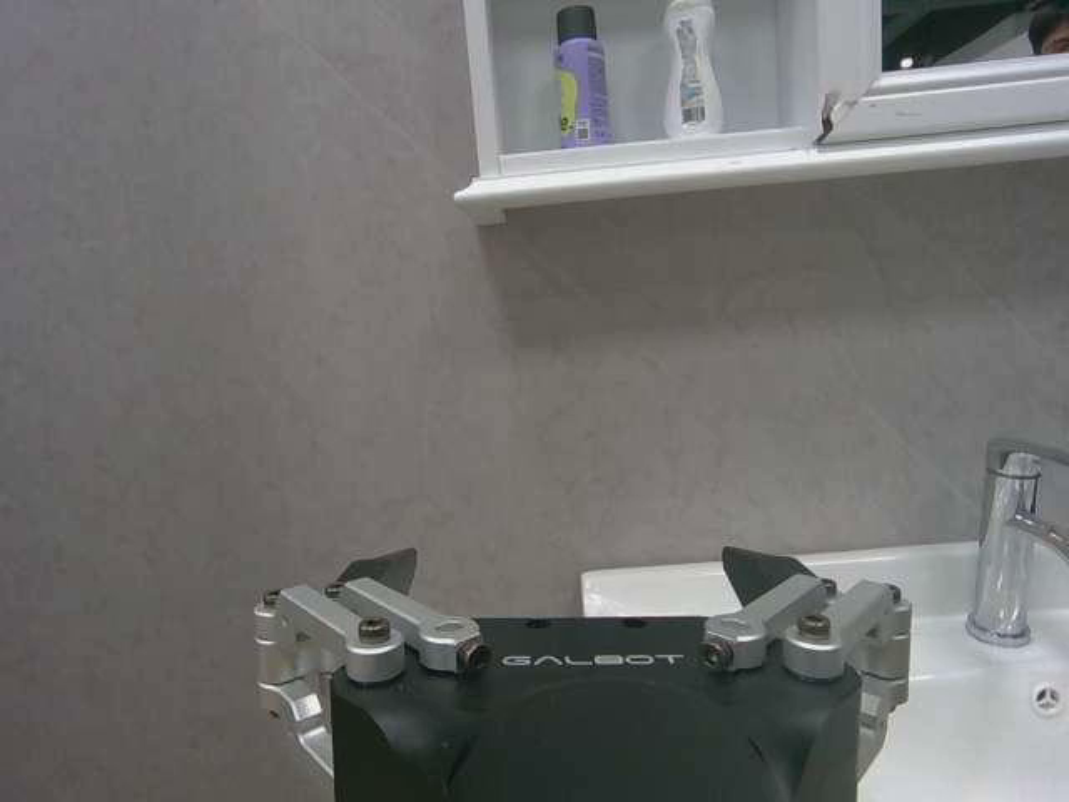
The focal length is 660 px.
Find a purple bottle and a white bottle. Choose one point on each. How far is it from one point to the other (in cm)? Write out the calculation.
Purple bottle: pixel (580, 76), depth ≈ 55.0 cm
White bottle: pixel (694, 71), depth ≈ 54.6 cm
Offset in the image plane ≈ 9.5 cm
Depth offset = 55.0 - 54.6 = 0.4 cm
Distance = √(offset in the image plane² + depth offset²) = √(9.5² + 0.4²) = 9.5 cm
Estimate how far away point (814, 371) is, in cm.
65.7
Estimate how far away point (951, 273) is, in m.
0.637
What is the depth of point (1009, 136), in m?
0.509
